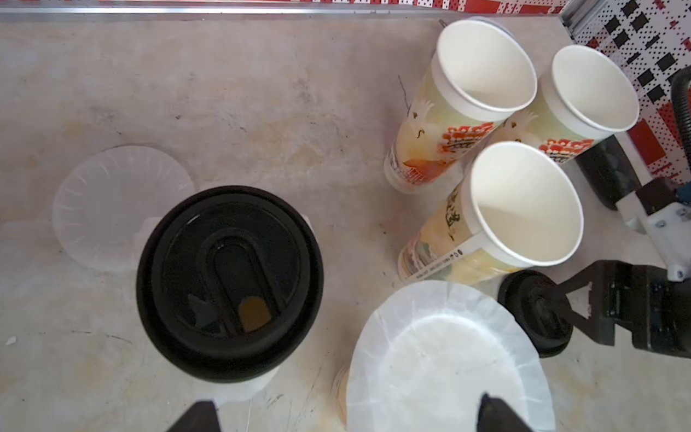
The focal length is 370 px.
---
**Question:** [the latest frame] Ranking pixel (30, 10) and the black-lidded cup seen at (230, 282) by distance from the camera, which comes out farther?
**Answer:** Pixel (30, 10) is further away.

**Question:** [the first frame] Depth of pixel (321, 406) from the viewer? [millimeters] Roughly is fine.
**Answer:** That's 333 millimeters.

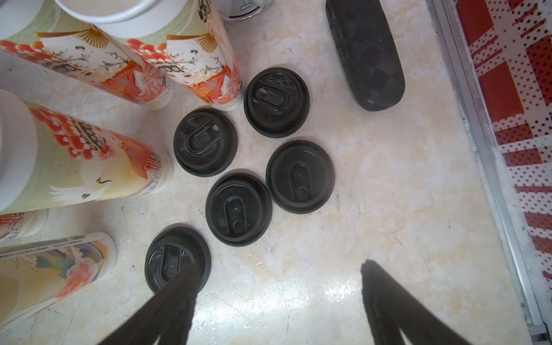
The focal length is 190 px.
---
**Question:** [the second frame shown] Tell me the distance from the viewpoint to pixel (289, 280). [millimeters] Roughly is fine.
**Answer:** 251 millimeters from the camera.

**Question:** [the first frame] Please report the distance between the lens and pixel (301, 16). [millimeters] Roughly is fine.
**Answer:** That's 498 millimeters.

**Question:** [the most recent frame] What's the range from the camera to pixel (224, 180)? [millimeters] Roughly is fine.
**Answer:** The camera is 262 millimeters from pixel (224, 180).

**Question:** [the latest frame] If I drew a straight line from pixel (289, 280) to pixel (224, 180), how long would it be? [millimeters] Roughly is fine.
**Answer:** About 149 millimeters, straight-line.

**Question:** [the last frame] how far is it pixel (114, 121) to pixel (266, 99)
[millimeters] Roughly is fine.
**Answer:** Estimated: 238 millimeters.

